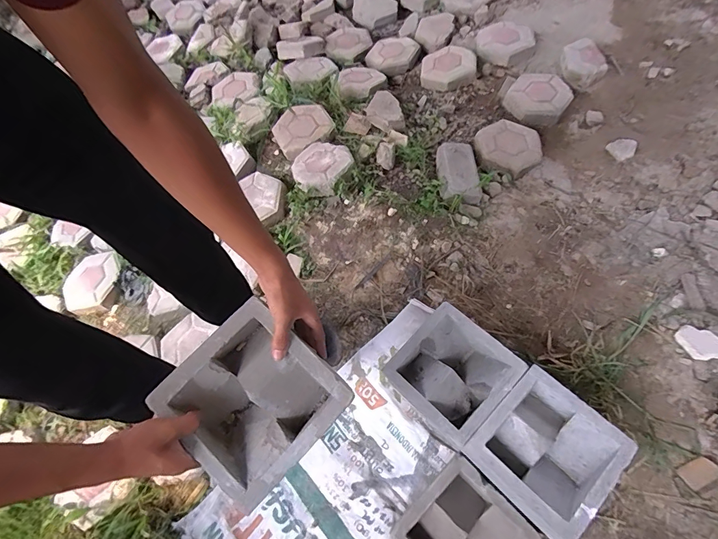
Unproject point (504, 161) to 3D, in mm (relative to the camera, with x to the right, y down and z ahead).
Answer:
(452, -335, 1175)

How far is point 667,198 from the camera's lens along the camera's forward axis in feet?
3.70

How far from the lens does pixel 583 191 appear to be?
3.860 feet

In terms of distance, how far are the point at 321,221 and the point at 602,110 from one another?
1.04 m

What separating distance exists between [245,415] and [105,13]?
0.48m

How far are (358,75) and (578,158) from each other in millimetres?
835

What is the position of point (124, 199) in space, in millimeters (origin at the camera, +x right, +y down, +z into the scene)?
(-332, -99, 537)

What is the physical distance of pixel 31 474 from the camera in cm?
36.7

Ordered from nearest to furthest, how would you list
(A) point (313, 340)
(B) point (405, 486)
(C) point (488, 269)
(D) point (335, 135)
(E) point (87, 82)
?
(E) point (87, 82)
(A) point (313, 340)
(B) point (405, 486)
(C) point (488, 269)
(D) point (335, 135)

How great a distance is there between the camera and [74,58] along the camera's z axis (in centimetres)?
30.1

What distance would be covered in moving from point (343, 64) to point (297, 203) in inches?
27.79

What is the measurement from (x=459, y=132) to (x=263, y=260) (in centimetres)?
101.9

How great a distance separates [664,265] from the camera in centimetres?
100.9

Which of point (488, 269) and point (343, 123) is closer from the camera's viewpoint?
point (488, 269)

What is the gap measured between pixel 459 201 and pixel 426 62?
0.71 m

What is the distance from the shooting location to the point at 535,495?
60.5cm

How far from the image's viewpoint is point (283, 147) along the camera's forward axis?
1282 millimetres

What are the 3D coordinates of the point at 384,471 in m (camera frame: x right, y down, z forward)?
(0.057, 0.453, 0.848)

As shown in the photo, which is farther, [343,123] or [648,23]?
[648,23]

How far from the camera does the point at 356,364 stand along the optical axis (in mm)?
971

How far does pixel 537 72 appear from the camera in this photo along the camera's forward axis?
137.6 centimetres

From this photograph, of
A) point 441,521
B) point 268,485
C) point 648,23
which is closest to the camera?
point 268,485

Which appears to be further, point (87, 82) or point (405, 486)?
point (405, 486)
